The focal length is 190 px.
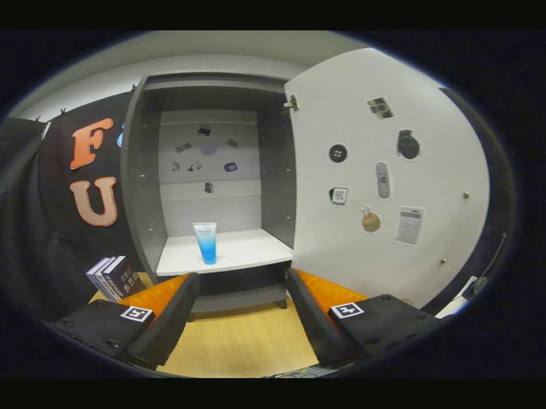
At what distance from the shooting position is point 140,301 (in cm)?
7.4

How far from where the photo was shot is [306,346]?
366mm

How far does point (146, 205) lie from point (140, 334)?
0.409m

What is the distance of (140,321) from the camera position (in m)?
0.051

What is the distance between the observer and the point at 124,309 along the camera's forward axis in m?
0.056

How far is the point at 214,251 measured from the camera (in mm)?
396

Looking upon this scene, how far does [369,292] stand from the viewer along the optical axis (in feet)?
0.823

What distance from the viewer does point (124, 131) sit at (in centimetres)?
23.1

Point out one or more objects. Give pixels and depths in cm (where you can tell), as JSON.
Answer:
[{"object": "grey open-fronted cabinet", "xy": [209, 170]}, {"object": "blue-and-white plastic squeeze tube", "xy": [205, 242], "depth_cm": 37.9}, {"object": "pale wooden counter", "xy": [243, 341]}, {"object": "white shelf", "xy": [238, 253], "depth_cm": 48.2}]

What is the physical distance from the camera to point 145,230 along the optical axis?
33.4 cm

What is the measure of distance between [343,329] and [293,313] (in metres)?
0.587

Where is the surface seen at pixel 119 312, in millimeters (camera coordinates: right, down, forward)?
(-72, 61, 52)

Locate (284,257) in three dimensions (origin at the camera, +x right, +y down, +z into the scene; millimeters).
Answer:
(32, 157, 466)
